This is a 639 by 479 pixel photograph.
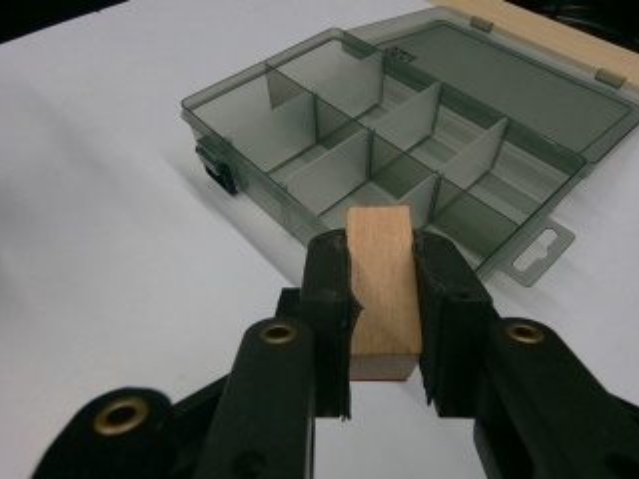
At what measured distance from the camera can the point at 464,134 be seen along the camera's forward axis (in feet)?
0.93

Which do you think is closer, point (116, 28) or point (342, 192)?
point (342, 192)

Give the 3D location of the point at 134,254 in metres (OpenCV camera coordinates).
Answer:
(-0.103, 0.008, 0.246)

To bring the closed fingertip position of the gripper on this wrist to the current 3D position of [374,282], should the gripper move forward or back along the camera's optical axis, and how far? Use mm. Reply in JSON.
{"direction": "back", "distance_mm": 32}

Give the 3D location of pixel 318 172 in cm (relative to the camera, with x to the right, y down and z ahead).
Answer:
(0.0, -3.5, 23.1)

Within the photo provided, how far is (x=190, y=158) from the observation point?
0.956 feet

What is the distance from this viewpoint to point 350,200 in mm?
263

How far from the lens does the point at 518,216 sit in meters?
0.25

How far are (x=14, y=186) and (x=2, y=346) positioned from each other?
0.12 metres

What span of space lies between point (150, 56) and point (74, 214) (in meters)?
0.17

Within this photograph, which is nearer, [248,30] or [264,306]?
[264,306]

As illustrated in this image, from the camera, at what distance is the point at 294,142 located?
278 millimetres

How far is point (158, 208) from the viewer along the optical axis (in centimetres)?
26.6

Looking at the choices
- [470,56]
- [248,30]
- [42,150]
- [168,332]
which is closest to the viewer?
[168,332]

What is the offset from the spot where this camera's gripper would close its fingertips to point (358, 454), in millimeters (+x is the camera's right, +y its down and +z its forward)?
(2, 81, 67)

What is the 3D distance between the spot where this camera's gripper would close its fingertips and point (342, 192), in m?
0.15

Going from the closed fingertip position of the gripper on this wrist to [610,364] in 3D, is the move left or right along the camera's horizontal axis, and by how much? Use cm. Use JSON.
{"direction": "right", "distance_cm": 12.2}

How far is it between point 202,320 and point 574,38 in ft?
1.39

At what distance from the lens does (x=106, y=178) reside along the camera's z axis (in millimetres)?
283

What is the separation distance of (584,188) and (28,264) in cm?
32.9

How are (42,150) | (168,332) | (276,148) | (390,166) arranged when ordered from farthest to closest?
(42,150), (276,148), (390,166), (168,332)

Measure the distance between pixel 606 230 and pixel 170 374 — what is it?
0.811 feet

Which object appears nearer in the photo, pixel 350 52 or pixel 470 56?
pixel 350 52

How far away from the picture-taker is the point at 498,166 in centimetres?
27.2

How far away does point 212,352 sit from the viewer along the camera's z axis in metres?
0.21

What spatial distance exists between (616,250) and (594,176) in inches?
2.29

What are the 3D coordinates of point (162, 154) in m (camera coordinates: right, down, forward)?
(-0.105, -0.057, 0.295)
